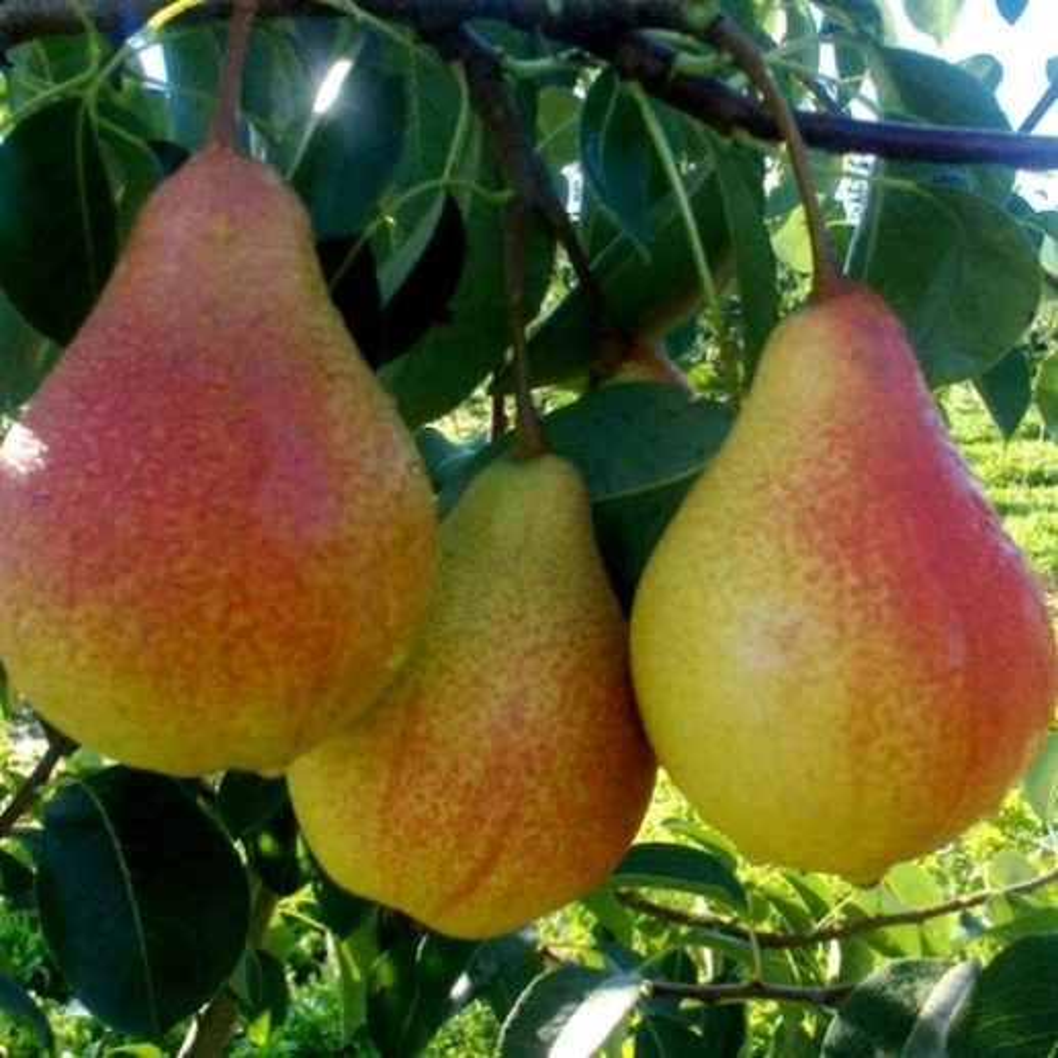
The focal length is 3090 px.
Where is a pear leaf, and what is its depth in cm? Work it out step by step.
Position in the image: (140, 899)
Edge pixels: (107, 770), (170, 1026)
Apparent size = √((170 − 107)² + (1026 − 770)²) = 264 px
Actual size ≈ 5.7 cm
Distance from the camera = focal length × actual size / apparent size = 3090 × 5.7 / 264 = 66.7 cm
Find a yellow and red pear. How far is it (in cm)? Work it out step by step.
Position in the image: (842, 616)
Edge pixels: (829, 297), (850, 878)
Apparent size = √((850 − 829)² + (878 − 297)²) = 581 px
Actual size ≈ 9.8 cm
Distance from the camera = focal length × actual size / apparent size = 3090 × 9.8 / 581 = 52.1 cm
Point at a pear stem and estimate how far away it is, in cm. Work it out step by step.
Position in the image: (792, 144)
Edge pixels: (723, 15), (840, 287)
Apparent size = √((840 − 723)² + (287 − 15)²) = 296 px
Actual size ≈ 5.2 cm
Distance from the camera = focal length × actual size / apparent size = 3090 × 5.2 / 296 = 54.3 cm
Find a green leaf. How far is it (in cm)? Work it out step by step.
Position in the image: (625, 463)
Edge pixels: (443, 510), (727, 430)
Apparent size = √((727 − 443)² + (510 − 430)²) = 295 px
Actual size ≈ 5.7 cm
Distance from the camera = focal length × actual size / apparent size = 3090 × 5.7 / 295 = 59.7 cm
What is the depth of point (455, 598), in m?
0.552
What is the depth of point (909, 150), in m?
0.546
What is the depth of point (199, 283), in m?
0.523
